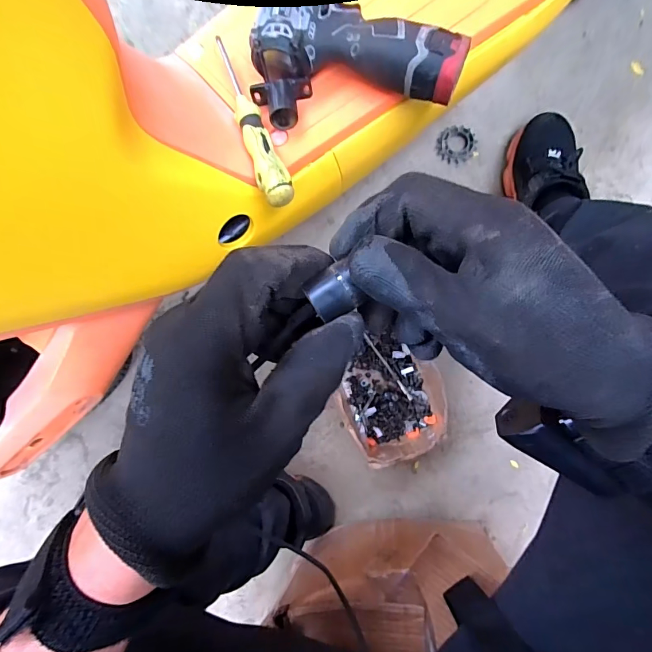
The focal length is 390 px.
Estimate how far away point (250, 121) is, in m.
0.366
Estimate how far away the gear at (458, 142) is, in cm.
66.6
